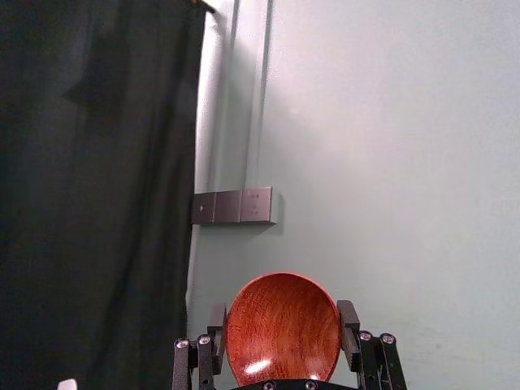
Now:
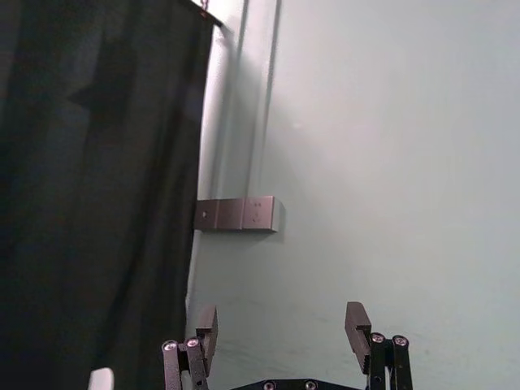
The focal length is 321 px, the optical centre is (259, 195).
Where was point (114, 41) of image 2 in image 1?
[101, 33]
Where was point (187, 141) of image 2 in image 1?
[182, 134]
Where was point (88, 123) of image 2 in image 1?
[76, 119]
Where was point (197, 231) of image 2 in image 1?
[195, 225]
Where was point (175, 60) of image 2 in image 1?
[167, 50]
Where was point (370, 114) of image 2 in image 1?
[371, 95]
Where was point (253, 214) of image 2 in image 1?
[251, 205]
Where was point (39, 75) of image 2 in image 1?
[22, 70]
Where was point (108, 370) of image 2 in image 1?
[73, 380]
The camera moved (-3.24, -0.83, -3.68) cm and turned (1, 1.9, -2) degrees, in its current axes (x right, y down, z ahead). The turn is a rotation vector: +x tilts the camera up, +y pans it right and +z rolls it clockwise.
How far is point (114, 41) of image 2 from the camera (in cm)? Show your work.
Match in image 1: (101, 33)
Lens distortion: small
Without the rotation = (101, 33) rotated by (-1, -1.9, 2) degrees = (95, 32)
Disparity in x = 95 - 114 = -19 px
Pixels from centre = 95 - 259 = -164 px
Depth = (focal length * move right - pixels from centre * move ahead) / disparity = (321 * (-3.24) - (-164) * (-3.68)) / (-19) = (-1040.04 - 603.52) / (-19) = -1643.56 / (-19) = 86.5 cm
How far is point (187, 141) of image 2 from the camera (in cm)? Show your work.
Match in image 1: (182, 134)
Lens distortion: small
Without the rotation = (182, 134) rotated by (-1, -1.9, 2) degrees = (173, 136)
Disparity in x = 173 - 187 = -14 px
Pixels from centre = 173 - 259 = -86 px
Depth = (focal length * move right - pixels from centre * move ahead) / disparity = (321 * (-3.24) - (-86) * (-3.68)) / (-14) = (-1040.04 - 316.48) / (-14) = -1356.52 / (-14) = 96.9 cm
